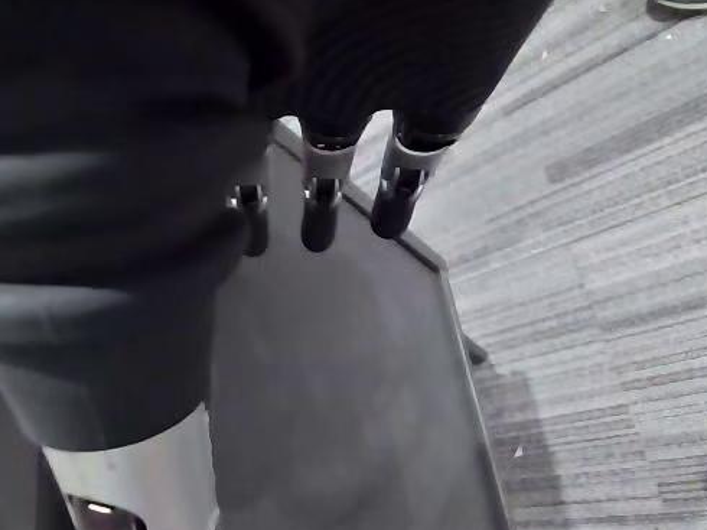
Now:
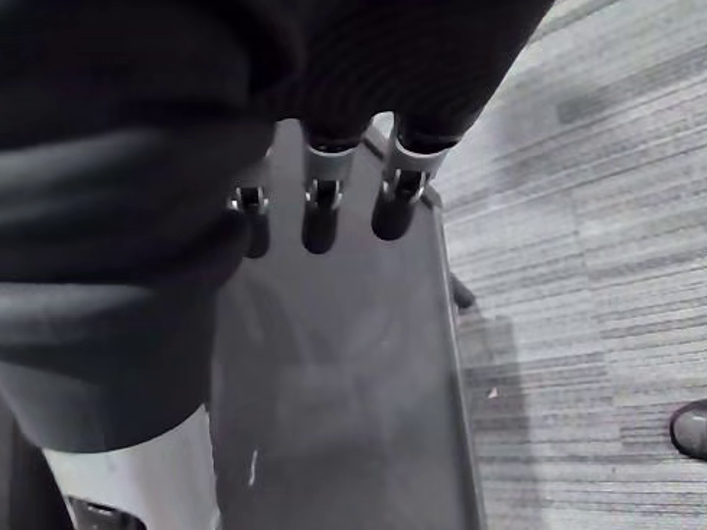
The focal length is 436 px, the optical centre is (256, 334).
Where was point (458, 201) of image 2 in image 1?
[458, 260]
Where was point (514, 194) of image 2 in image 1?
[514, 251]
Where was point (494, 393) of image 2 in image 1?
[519, 452]
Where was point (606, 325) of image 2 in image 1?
[626, 376]
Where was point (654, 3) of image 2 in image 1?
[628, 69]
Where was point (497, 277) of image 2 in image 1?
[507, 333]
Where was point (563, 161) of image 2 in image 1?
[558, 217]
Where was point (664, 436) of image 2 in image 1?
[705, 491]
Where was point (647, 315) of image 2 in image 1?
[666, 364]
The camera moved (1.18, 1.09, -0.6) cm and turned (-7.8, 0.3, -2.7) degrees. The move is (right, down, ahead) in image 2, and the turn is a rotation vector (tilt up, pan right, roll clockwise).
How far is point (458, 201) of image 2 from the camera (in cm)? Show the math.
Match in image 1: (458, 260)
Lens distortion: small
Corrected for the turn = (458, 260) rotated by (7.8, -0.3, 2.7) degrees = (466, 207)
Shift in x = 466 - 458 = 8 px, too small to triangulate
Depth by eye ≈ 66.5 cm
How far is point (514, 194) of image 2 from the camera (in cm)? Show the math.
Match in image 1: (514, 251)
Lens distortion: small
Corrected for the turn = (514, 251) rotated by (7.8, -0.3, 2.7) degrees = (525, 201)
Shift in x = 525 - 514 = 11 px
Pixels from centre = 525 - 256 = 269 px
Depth = (focal length * move right - pixels from centre * move ahead) / shift = (436 * 1.18 - 269 * (-0.6)) / 11 = (514.48 - (-161.4)) / 11 = 675.88 / 11 = 61.4 cm
